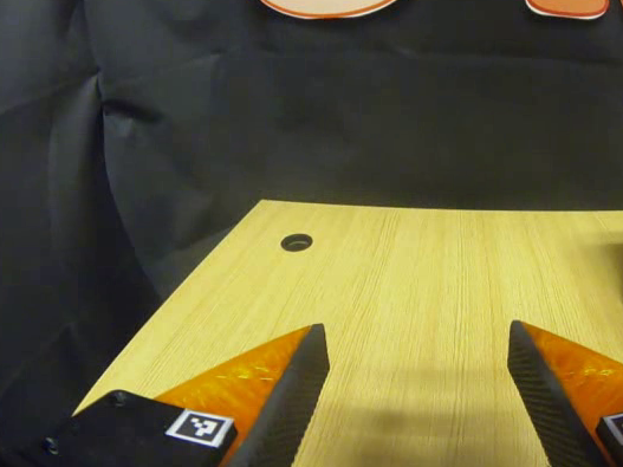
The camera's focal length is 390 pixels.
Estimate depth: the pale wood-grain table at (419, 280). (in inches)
~22.0 inches
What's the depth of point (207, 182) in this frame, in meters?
~0.730 meters
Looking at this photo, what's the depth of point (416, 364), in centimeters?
~42.5 centimeters
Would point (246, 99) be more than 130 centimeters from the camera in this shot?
nope
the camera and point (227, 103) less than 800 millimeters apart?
yep
